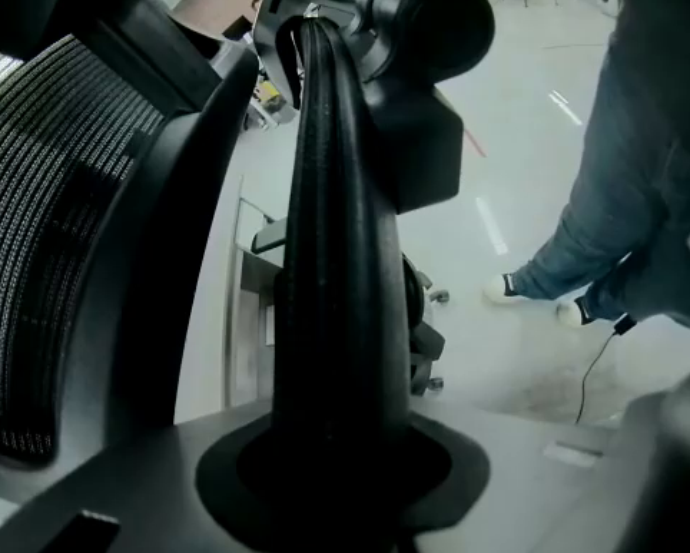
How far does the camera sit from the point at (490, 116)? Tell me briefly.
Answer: The point at (490, 116) lies at roughly 1.209 m from the camera.
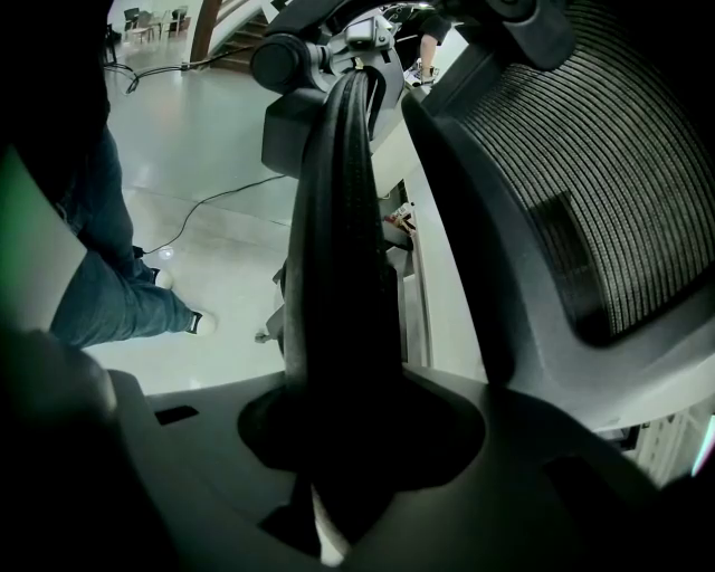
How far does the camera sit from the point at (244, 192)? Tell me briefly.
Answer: The point at (244, 192) lies at roughly 0.756 m from the camera.
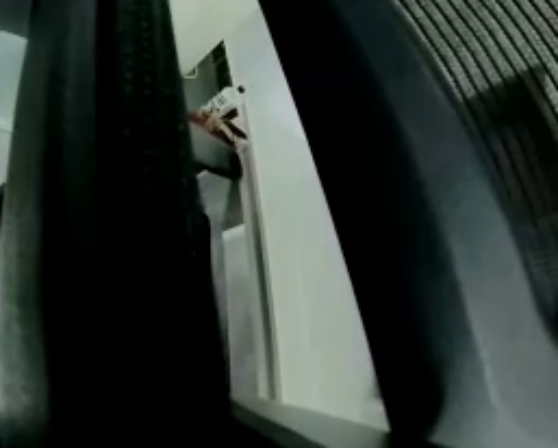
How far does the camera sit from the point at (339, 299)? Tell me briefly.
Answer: The point at (339, 299) lies at roughly 0.798 m from the camera.
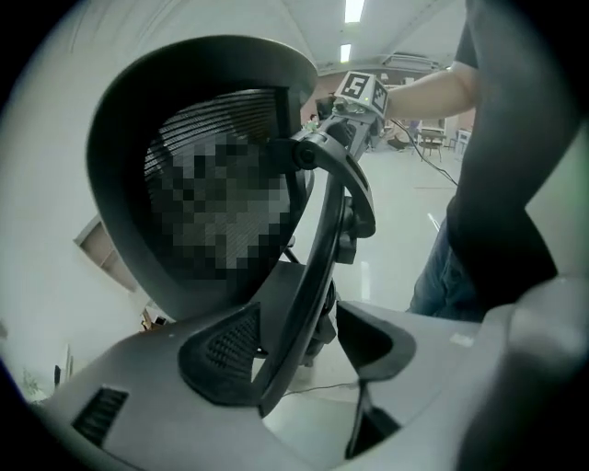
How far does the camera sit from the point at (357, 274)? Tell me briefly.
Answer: The point at (357, 274) lies at roughly 1.200 m from the camera.
